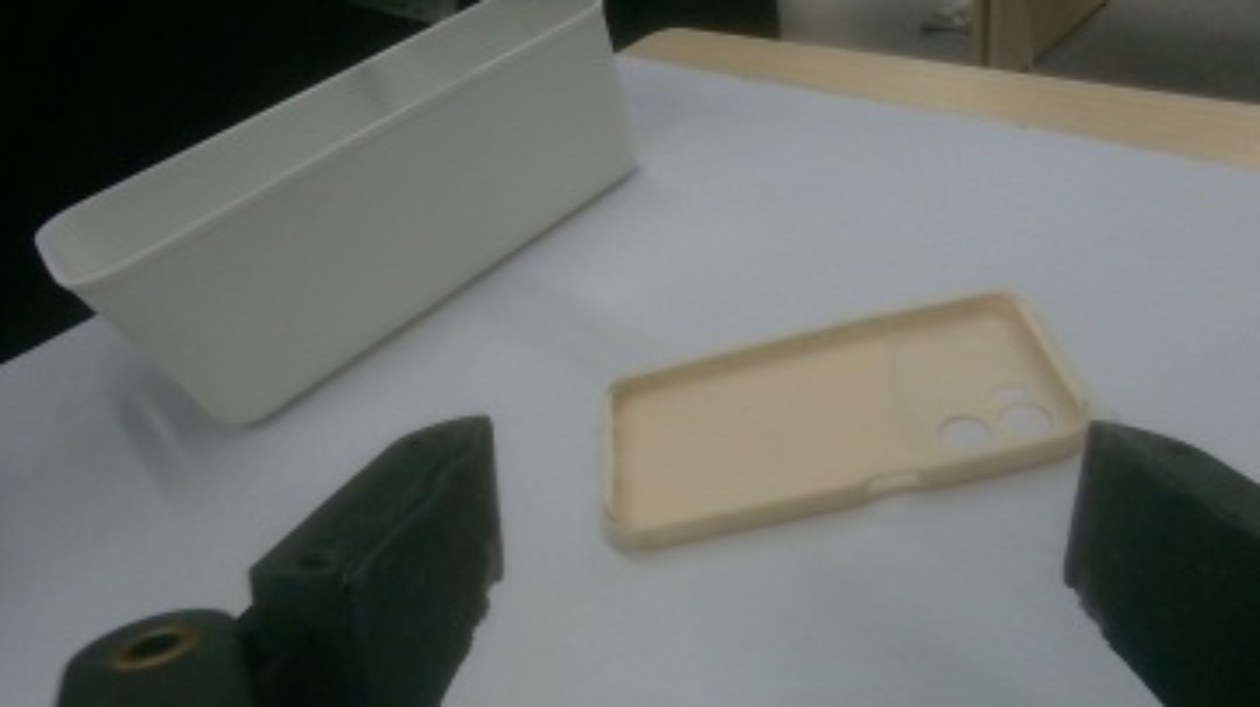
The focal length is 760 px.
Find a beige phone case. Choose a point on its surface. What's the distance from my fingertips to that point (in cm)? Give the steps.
Where the fingertips would meet: at (772, 450), depth ≈ 11.2 cm
Beige phone case: at (918, 397), depth ≈ 28.2 cm
Forward = object depth - fingertip depth = 28.2 - 11.2 = 17.0 cm
Right of the fingertips ≈ 6.7 cm
Down from the fingertips ≈ -1.0 cm
Total distance = √(forward² + right² + down²) = √(17.0² + 6.7² + (-1.0)²) = 18.3 cm
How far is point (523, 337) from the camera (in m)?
0.360
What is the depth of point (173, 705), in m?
0.054
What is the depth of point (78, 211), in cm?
34.4
